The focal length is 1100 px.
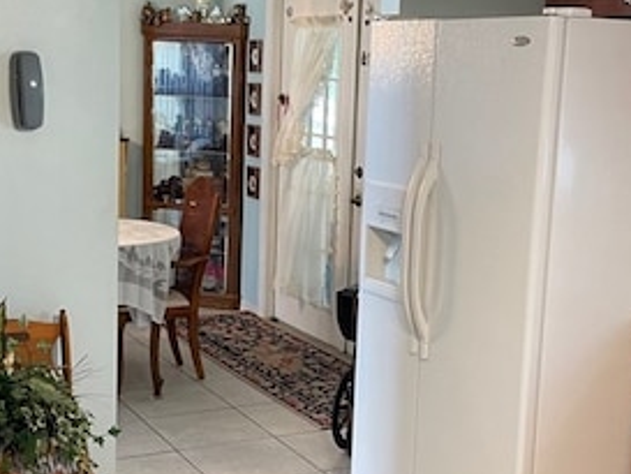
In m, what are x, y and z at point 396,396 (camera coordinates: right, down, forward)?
(0.26, 0.51, 3.50)

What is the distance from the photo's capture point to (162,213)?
6.99 metres

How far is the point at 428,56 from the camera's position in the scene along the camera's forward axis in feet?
10.7

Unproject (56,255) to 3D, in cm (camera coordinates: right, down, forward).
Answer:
(-75, 5, 318)

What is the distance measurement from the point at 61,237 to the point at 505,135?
4.23 feet

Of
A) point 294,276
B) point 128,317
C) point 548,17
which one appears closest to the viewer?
point 548,17

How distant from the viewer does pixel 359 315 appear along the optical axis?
3.67 meters

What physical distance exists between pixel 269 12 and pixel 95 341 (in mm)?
3408

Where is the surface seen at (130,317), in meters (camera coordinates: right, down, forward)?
(-0.84, 0.37, 5.03)

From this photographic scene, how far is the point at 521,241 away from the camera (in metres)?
2.95

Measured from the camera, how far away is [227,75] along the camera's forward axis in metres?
6.71

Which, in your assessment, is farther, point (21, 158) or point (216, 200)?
point (216, 200)

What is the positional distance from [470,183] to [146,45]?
408 centimetres

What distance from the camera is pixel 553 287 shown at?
295 cm

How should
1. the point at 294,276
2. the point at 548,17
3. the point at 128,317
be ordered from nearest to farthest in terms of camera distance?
the point at 548,17 < the point at 128,317 < the point at 294,276

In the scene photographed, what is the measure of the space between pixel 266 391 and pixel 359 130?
1423mm

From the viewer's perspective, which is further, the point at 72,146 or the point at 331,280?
the point at 331,280

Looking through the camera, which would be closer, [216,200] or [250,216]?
[216,200]

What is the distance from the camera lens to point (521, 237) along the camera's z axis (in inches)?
116

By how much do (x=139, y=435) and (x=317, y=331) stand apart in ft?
5.70

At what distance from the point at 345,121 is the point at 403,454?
255 cm

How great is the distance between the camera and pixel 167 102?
6904 millimetres

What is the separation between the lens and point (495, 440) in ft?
10.1
